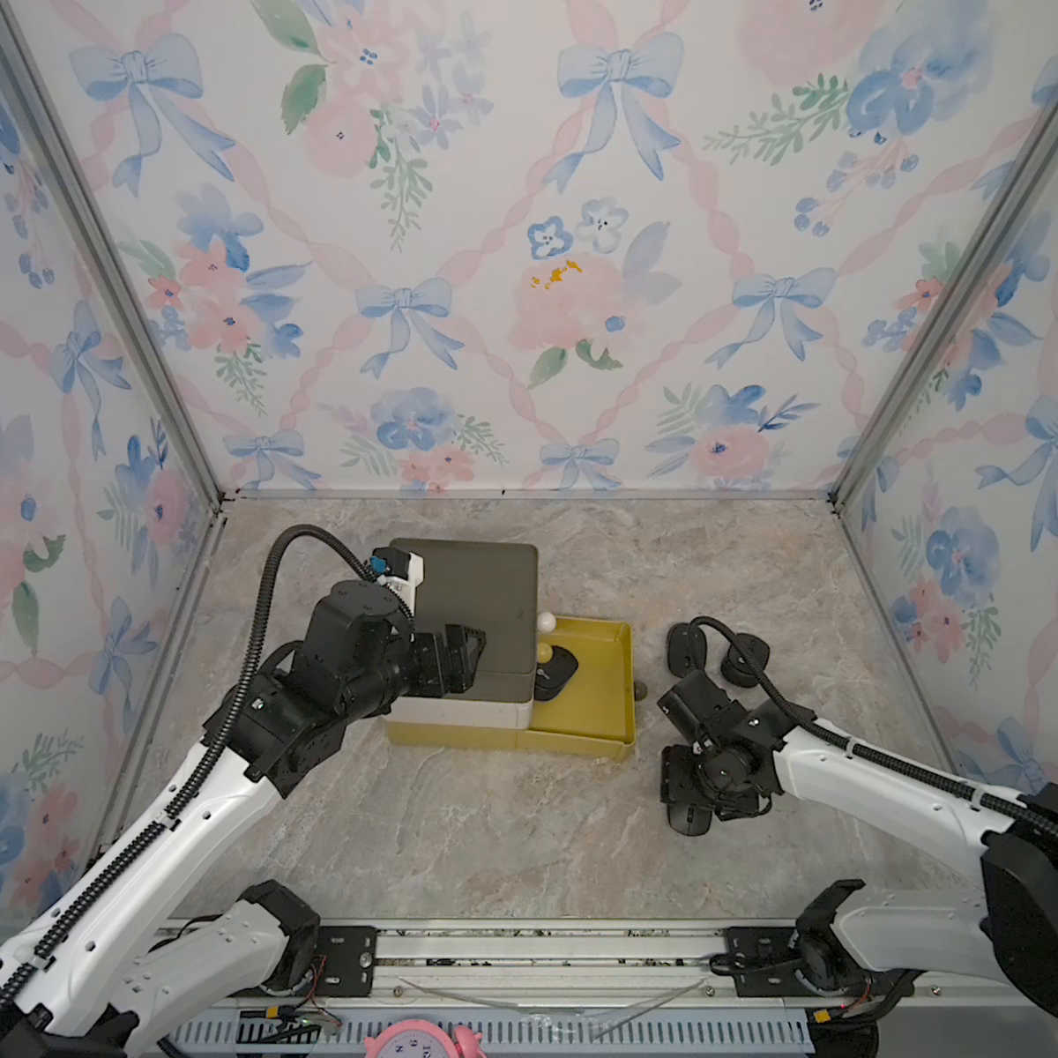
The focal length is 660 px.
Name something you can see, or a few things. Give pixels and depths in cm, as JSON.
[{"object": "aluminium base rail", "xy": [472, 971], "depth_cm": 76.3}]
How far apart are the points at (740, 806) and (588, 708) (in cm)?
25.6
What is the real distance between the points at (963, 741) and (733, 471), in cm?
56.5
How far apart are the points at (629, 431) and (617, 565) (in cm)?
24.2
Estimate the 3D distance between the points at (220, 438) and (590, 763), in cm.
83.8
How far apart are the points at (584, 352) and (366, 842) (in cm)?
79.2
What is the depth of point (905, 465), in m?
1.11
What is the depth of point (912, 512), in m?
1.08
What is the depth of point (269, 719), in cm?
49.0
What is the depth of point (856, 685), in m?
0.99
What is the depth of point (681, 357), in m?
1.06
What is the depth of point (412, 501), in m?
1.24
